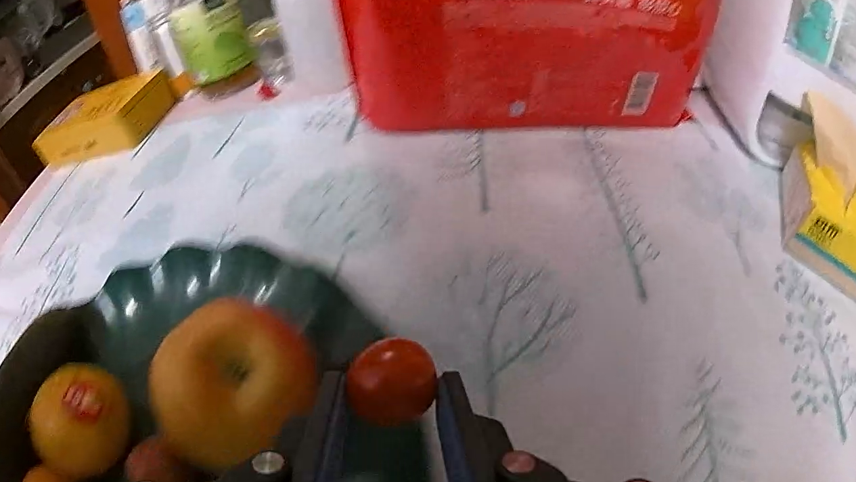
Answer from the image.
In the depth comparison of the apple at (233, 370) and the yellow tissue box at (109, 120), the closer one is the apple.
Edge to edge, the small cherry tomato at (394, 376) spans 2.6 cm.
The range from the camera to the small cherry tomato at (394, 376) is 11.3 cm.
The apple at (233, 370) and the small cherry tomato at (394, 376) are 5.8 cm apart.
